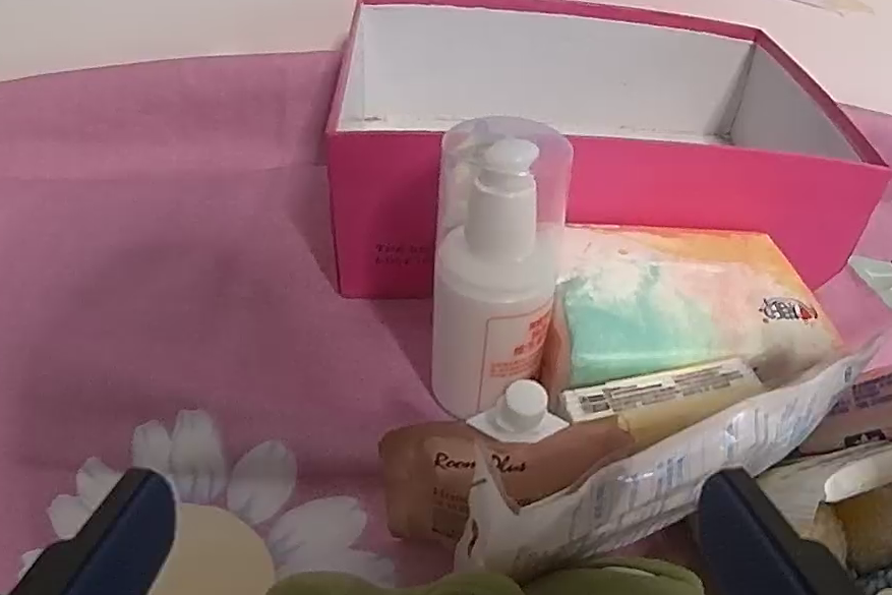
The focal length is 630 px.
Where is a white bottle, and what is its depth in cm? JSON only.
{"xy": [495, 263], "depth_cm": 20.9}
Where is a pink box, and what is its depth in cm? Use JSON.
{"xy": [693, 126], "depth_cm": 42.9}
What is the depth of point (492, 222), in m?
0.202
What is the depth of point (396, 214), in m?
0.272
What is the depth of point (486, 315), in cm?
21.6
